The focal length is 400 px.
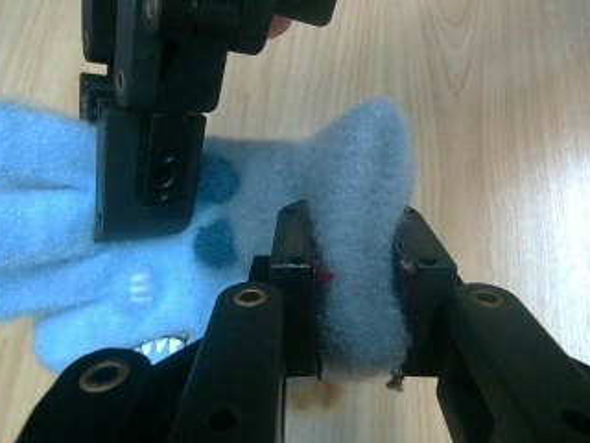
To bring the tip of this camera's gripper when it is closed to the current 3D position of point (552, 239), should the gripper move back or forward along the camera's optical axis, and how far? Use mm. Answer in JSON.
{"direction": "forward", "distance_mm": 60}

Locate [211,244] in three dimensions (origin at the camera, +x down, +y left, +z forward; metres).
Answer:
(0.006, 0.021, 0.103)

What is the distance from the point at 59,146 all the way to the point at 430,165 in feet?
0.536

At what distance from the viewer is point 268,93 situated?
0.254m

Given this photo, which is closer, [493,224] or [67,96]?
[493,224]

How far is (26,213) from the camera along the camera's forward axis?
0.344 feet

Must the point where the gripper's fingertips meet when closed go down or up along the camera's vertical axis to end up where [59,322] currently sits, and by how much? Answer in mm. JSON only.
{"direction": "down", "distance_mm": 19}

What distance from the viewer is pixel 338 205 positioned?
8.5 cm

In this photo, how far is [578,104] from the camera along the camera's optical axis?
187mm

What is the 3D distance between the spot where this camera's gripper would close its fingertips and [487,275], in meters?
0.100

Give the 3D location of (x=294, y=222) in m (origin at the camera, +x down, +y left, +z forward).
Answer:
(0.000, 0.000, 0.088)

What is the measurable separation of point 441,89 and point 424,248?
0.167 meters

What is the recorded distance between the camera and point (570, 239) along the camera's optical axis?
17.1cm

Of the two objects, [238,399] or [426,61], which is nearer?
[238,399]

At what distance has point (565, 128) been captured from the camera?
186 millimetres

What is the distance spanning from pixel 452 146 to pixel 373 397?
0.128 m

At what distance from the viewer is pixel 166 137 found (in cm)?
8.2

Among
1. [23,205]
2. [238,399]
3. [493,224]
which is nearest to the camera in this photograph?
[238,399]

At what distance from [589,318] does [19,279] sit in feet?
0.671

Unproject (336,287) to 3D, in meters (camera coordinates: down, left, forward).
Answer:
(0.013, -0.008, 0.078)

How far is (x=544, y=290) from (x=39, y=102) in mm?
382

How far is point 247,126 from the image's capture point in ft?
0.826

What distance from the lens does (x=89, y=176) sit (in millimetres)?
113

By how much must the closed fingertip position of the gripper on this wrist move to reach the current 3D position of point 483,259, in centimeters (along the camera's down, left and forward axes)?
(1.0, -7.4, 6.8)

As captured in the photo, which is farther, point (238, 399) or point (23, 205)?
point (23, 205)

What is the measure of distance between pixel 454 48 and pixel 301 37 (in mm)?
96

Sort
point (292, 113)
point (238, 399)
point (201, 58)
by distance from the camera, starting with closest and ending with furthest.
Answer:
point (238, 399), point (201, 58), point (292, 113)
